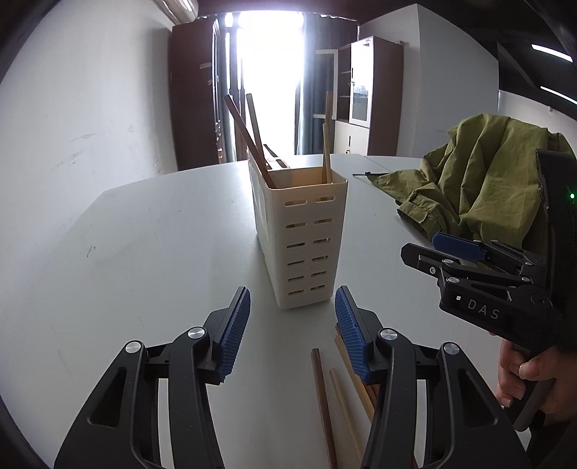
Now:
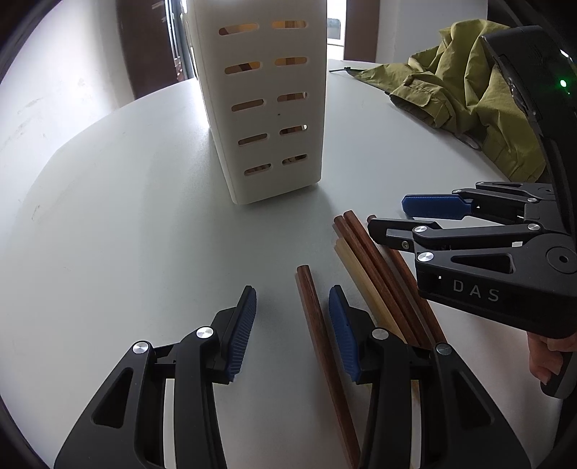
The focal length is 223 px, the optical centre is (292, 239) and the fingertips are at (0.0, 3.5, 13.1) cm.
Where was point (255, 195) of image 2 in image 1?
[292, 304]
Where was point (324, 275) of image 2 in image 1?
[328, 357]
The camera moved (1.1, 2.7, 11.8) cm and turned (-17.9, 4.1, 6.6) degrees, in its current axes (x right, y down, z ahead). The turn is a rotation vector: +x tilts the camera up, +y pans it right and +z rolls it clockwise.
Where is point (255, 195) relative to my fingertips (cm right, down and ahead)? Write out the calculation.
Same point in image 1: (292, 304)
Lens distortion: too large to triangulate
Depth by eye ~ 16.1 cm
Right of the camera = (x - centre x) * depth / focal length = (255 - 292) * 16.1 / 223 = -2.7 cm
Down from the camera = (y - centre y) * depth / focal length = (195 - 239) * 16.1 / 223 = -3.2 cm
Offset = (right, down, depth) - fingertips = (-2.7, -3.2, 16.1) - (0.0, 3.5, 13.1) = (-2.7, -6.7, 3.0) cm
Between the fingers? no
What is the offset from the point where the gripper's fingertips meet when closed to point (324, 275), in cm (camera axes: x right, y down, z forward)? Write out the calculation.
Same point in image 1: (328, 357)
Lens distortion: too large to triangulate
Depth by eye ~ 13.4 cm
Right of the camera = (x - centre x) * depth / focal length = (324 - 292) * 13.4 / 223 = 1.9 cm
Down from the camera = (y - centre y) * depth / focal length = (275 - 239) * 13.4 / 223 = 2.2 cm
Offset = (right, down, depth) - fingertips = (1.9, 2.2, 13.4) - (0.0, 3.5, 13.1) = (1.9, -1.3, 0.3) cm
Between the fingers? maybe
